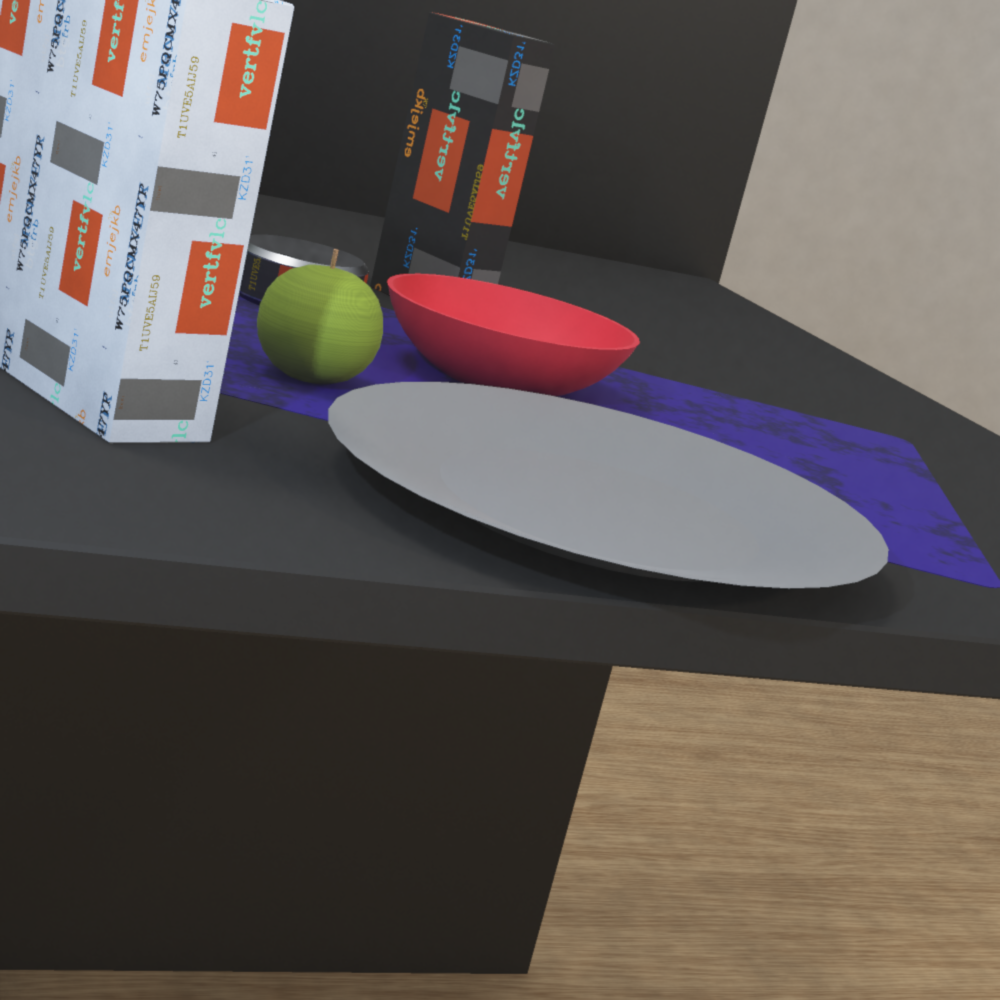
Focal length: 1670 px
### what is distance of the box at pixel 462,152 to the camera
1.123 m

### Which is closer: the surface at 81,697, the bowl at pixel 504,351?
The bowl at pixel 504,351

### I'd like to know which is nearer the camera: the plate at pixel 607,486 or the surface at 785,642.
The surface at 785,642

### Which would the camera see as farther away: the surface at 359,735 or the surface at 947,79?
The surface at 947,79

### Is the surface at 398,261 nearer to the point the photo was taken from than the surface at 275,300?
No

